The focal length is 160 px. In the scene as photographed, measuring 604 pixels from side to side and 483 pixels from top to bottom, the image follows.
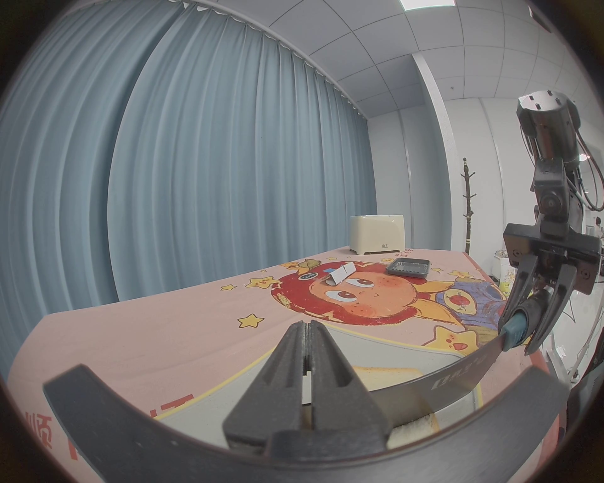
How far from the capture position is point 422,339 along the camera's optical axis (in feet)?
0.47

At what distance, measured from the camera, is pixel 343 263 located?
1.749ft

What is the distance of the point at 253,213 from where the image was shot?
1.01 metres

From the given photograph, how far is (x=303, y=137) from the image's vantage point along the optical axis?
1.32 m

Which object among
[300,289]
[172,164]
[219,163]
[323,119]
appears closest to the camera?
[300,289]

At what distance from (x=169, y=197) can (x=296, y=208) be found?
35.01 inches

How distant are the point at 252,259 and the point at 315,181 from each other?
0.92 meters

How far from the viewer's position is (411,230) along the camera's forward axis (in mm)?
2379

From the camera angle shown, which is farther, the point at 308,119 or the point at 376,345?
the point at 308,119

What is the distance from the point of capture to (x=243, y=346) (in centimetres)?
16.1

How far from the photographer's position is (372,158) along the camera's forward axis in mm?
2638

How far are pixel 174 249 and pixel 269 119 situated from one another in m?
1.11

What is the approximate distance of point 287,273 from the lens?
44.7cm

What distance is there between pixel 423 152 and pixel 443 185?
0.61 meters

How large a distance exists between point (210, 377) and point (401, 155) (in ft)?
10.57

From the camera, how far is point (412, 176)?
7.366ft

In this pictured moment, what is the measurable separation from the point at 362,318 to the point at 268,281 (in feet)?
0.80

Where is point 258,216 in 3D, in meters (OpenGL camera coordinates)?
(-0.277, 0.159, -1.025)

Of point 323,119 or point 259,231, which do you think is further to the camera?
point 323,119

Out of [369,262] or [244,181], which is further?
[244,181]

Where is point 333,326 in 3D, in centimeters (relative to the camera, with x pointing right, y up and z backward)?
(4.1, -10.9, -19.2)

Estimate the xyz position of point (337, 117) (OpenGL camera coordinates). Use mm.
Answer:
(457, 1576, -1763)

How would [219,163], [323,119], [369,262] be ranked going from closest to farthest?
1. [369,262]
2. [219,163]
3. [323,119]
